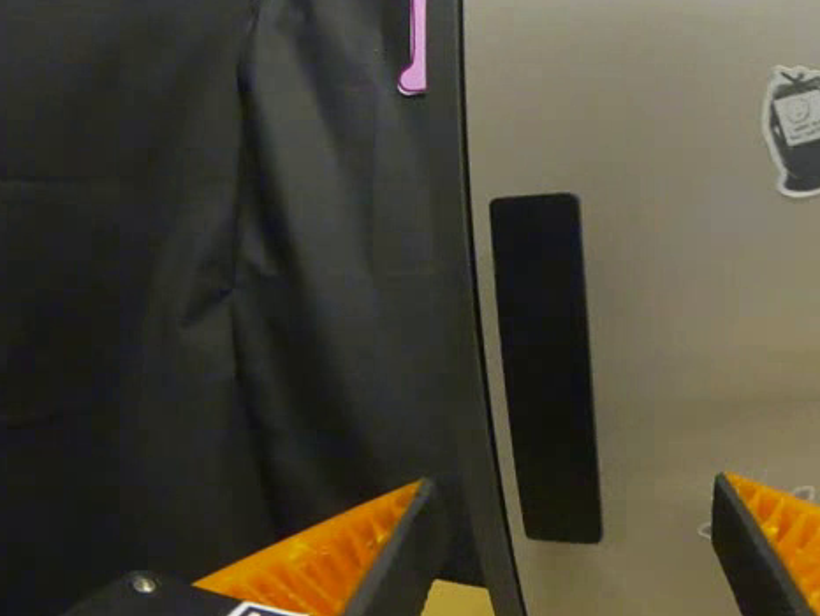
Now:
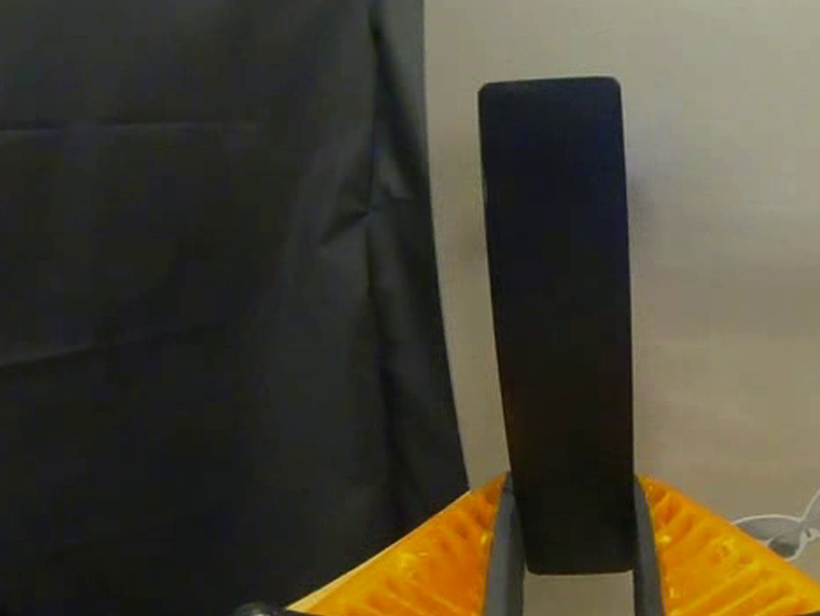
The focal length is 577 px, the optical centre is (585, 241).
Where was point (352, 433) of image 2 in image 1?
[236, 534]
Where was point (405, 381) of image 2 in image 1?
[285, 476]
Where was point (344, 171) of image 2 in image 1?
[206, 241]
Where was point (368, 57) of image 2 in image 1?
[236, 113]
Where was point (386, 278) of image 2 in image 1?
[255, 363]
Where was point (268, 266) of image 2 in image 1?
[128, 349]
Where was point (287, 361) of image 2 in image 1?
[157, 456]
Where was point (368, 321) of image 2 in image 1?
[239, 410]
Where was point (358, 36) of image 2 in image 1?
[226, 89]
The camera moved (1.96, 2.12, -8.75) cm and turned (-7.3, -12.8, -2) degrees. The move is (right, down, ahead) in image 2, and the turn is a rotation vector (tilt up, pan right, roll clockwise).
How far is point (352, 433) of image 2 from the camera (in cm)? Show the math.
In image 1: (236, 534)
Lens distortion: too large to triangulate
Depth by eye ≈ 96.0 cm
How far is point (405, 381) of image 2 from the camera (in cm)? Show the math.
In image 1: (285, 476)
Lens distortion: too large to triangulate
Depth by eye ≈ 102.0 cm
